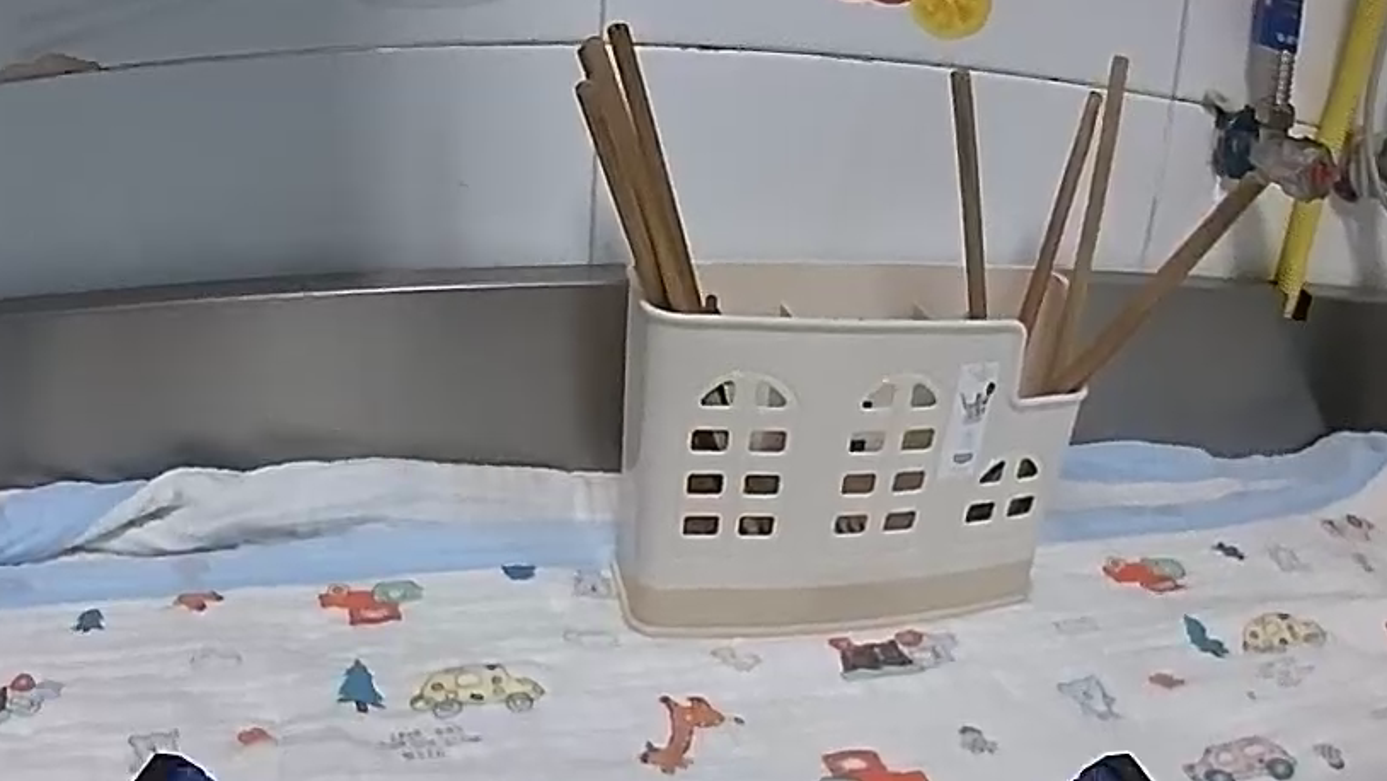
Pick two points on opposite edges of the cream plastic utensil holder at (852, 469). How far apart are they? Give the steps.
Real size ≈ 15.6 cm
Edge pixels: (850, 266), (850, 626)
Size in pixels = 626 − 266 = 360 px
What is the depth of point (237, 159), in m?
0.444
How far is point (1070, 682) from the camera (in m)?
0.415
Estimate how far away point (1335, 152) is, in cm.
53.3
